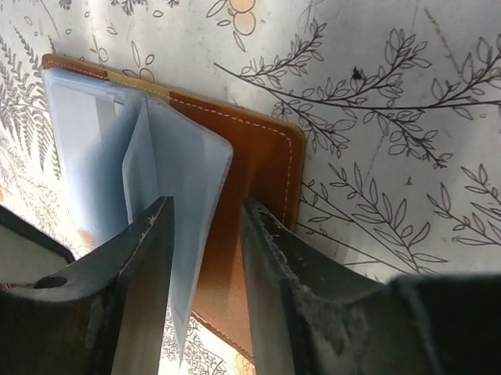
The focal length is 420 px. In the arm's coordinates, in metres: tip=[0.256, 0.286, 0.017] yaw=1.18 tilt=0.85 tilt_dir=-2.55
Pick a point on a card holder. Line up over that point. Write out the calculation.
Card holder: at (266, 141)
Going straight down, the gripper lands at: (221, 196)
Gap right in the image ≈ 0.016 m
Gap up in the image ≈ 0.025 m
Image right, in the arm's axes = (cos(yaw), sin(yaw)) = (cos(1.18), sin(1.18)) = (0.381, 0.925)
Image up, in the arm's axes = (-sin(yaw), cos(yaw)) = (-0.925, 0.381)
Move = gap right × image right + gap up × image up = 0.016 × (0.381, 0.925) + 0.025 × (-0.925, 0.381) = (-0.017, 0.024) m
Target = tip + move = (0.256, 0.286) + (-0.017, 0.024) = (0.239, 0.310) m
Length of the move = √((-0.017)² + 0.024²) = 0.029 m
Lined up to begin with (within 0.02 m)? 0.029 ≥ 0.02, so no
